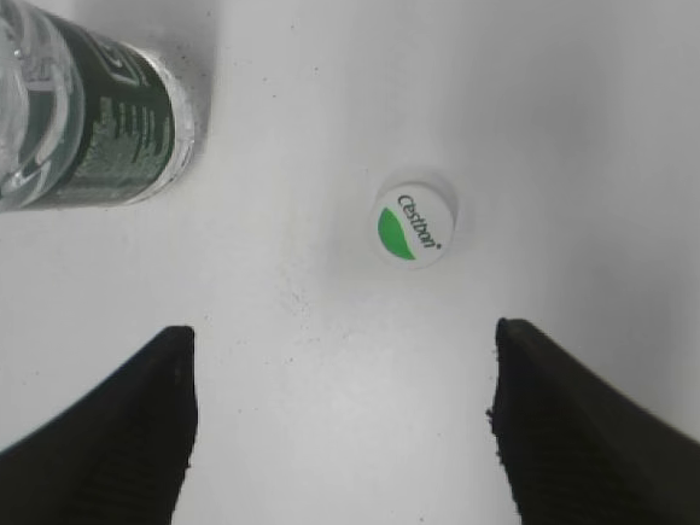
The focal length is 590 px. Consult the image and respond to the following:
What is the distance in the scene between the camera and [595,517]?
0.08m

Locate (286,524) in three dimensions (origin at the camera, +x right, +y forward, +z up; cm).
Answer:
(-2.6, 25.0, -10.8)

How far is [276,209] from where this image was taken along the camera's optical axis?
0.23m

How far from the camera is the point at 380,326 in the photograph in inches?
9.05

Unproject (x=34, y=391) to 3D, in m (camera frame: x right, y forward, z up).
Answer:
(-0.135, 0.258, -0.055)

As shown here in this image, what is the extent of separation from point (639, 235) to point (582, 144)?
0.125 ft

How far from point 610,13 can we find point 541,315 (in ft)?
0.35

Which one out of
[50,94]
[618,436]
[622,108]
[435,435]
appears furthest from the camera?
[435,435]

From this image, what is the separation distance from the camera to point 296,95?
0.22 m

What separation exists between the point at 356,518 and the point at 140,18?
214 millimetres

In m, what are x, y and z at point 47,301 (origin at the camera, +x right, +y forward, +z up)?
(-0.126, 0.251, -0.016)

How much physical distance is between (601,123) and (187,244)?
161 mm

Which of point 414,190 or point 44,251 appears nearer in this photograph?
point 414,190

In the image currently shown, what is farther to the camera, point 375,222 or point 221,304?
point 221,304

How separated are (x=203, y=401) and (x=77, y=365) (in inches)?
2.22

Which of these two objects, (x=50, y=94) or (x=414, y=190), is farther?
(x=414, y=190)

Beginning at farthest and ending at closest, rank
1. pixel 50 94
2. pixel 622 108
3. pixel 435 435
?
pixel 435 435, pixel 622 108, pixel 50 94

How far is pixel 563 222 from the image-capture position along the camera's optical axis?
0.21 metres

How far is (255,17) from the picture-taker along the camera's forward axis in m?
0.22

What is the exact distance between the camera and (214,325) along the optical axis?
0.24 metres

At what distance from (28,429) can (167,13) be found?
0.18 metres

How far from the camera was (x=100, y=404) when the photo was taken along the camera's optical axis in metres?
0.09

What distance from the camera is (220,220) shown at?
0.765ft
